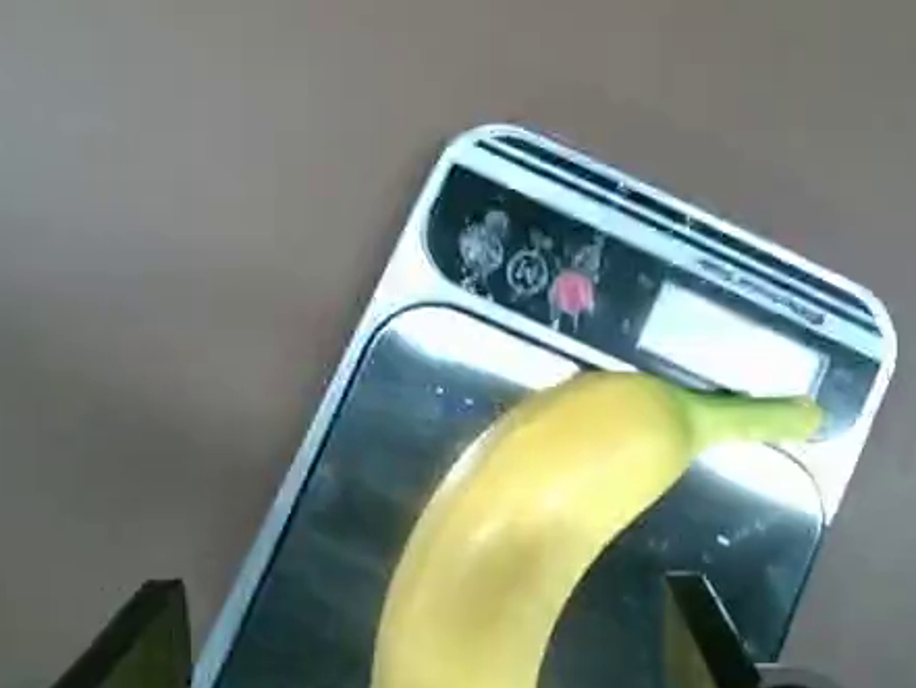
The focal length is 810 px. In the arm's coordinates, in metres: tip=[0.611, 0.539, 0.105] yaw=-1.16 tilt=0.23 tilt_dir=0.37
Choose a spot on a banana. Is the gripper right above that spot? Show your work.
Banana: at (518, 520)
Going straight down, the gripper lands at: (438, 551)
Gap right in the picture ≈ 0.018 m
Gap up in the picture ≈ 0.007 m
Picture right, in the arm's axes = (cos(yaw), sin(yaw)) = (cos(-1.16), sin(-1.16)) = (0.399, -0.917)
Picture up, in the arm's axes = (-sin(yaw), cos(yaw)) = (0.917, 0.399)
Move = gap right × picture right + gap up × picture up = 0.018 × (0.399, -0.917) + 0.007 × (0.917, 0.399) = (0.014, -0.014) m
Target = tip + move = (0.611, 0.539) + (0.014, -0.014) = (0.625, 0.525) m
Distance to move = √(0.014² + (-0.014)²) = 0.01980 m
Lined up (within 0.02 m)? 0.01980 < 0.02, so yes
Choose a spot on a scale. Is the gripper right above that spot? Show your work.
Scale: at (541, 267)
Going straight down, the gripper lands at: (438, 551)
Gap right in the picture ≈ 0.028 m
Gap up in the picture ≈ 0.072 m
Picture right, in the arm's axes = (cos(yaw), sin(yaw)) = (cos(-1.16), sin(-1.16)) = (0.399, -0.917)
Picture up, in the arm's axes = (-sin(yaw), cos(yaw)) = (0.917, 0.399)
Move = gap right × picture right + gap up × picture up = 0.028 × (0.399, -0.917) + 0.072 × (0.917, 0.399) = (0.077, 0.003) m
Target = tip + move = (0.611, 0.539) + (0.077, 0.003) = (0.688, 0.542) m
Distance to move = √(0.077² + 0.003²) = 0.077 m
Lined up (within 0.02 m)? 0.077 ≥ 0.02, so no
